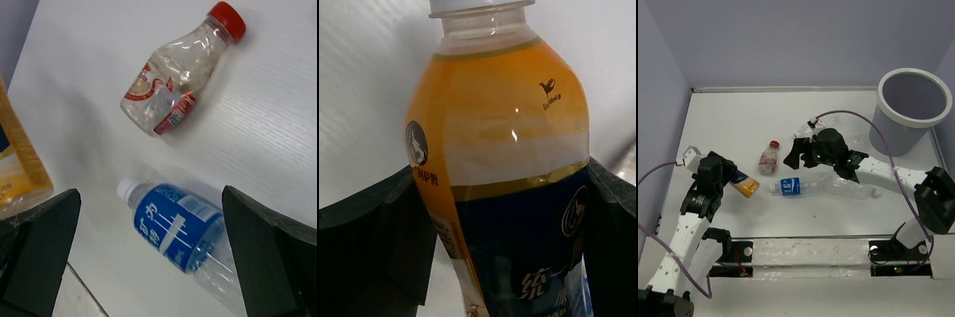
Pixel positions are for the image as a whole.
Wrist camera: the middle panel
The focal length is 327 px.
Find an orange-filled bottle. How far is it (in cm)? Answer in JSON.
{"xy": [504, 126], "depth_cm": 8.2}
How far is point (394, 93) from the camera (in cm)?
19.1
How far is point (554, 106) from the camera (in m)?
0.09
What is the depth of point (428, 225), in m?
0.12
